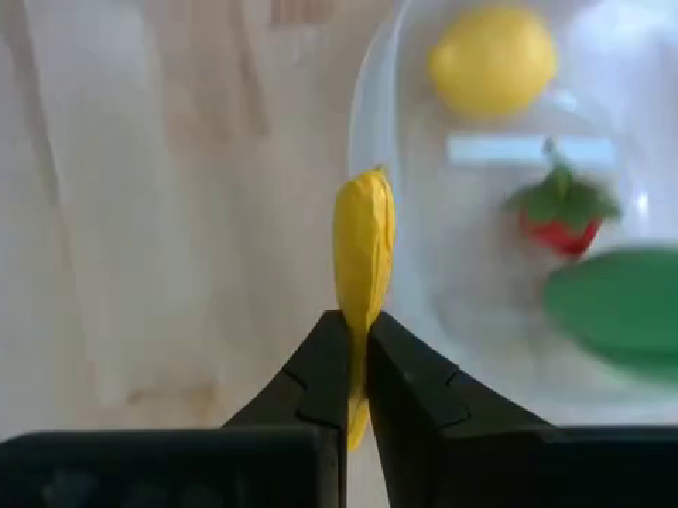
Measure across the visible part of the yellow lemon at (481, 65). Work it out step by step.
Actual size ≈ 4.8 cm
Endpoints: (432, 84), (551, 40)
Size in pixels = sqrt((551 - 432)^2 + (84 - 40)^2) = 127 px
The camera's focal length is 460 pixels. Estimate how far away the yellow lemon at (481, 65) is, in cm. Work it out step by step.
Distance = focal length * actual size / size in pixels = 460 * 4.8 / 127 = 17.4 cm
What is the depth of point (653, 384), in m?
0.150
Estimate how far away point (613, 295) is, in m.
0.152
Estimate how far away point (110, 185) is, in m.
0.180
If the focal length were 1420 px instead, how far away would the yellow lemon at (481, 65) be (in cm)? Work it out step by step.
Distance = focal length * actual size / size in pixels = 1420 * 4.8 / 127 = 53.7 cm
